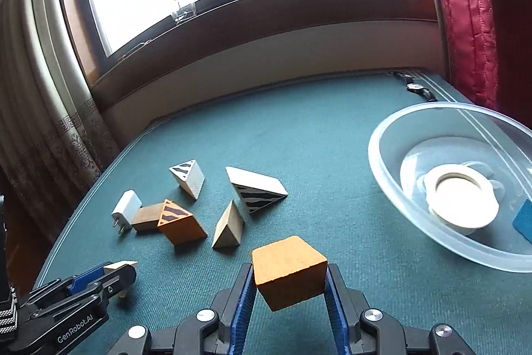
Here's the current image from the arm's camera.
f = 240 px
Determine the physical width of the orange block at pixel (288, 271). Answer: 1.3 in
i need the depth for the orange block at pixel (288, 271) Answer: 4.0 in
